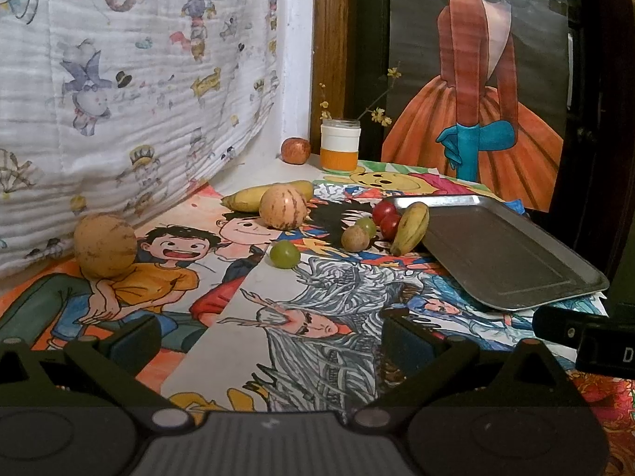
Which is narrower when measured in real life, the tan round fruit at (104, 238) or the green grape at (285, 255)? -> green grape
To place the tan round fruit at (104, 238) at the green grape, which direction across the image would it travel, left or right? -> right
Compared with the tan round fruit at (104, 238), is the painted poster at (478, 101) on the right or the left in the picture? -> right
